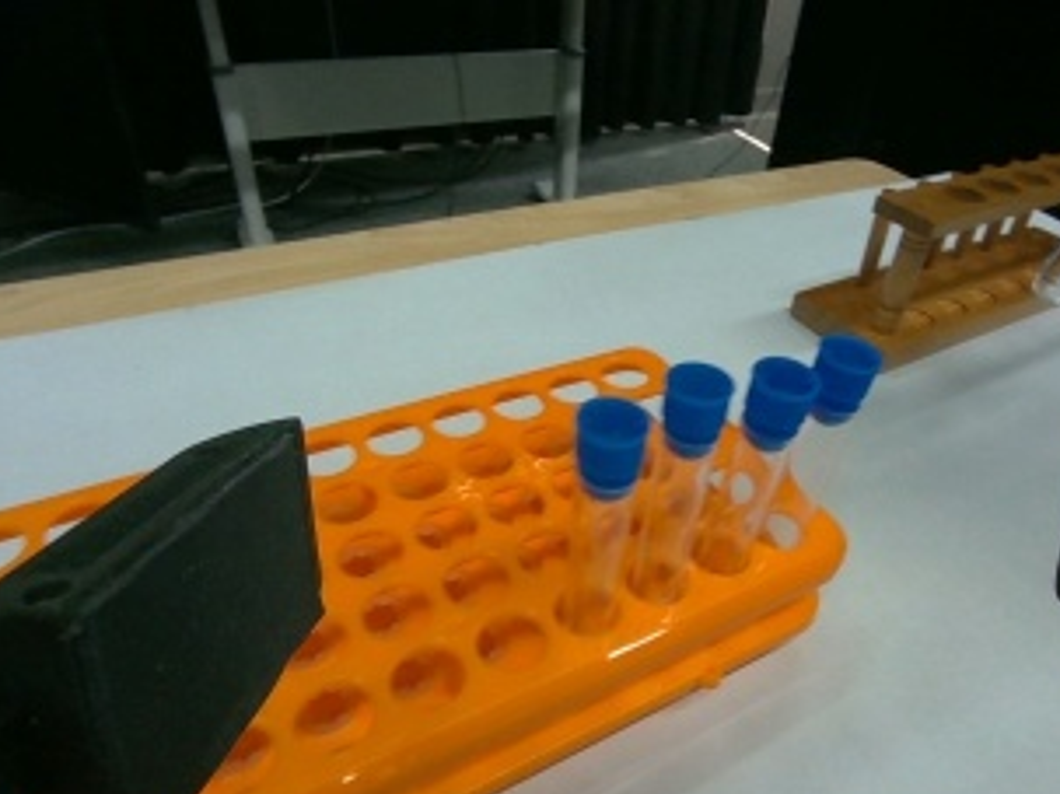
Which direction, right or left, gets the blue cap located at <701, 386> over to the orange rack located at <442, 690>? Answer: Left
In screen terms, is the blue cap located at <701, 386> up or down from the orange rack located at <442, 690>? Answer: Up
Based on the image, is the blue cap located at <701, 386> more than 4 centimetres across? Answer: No
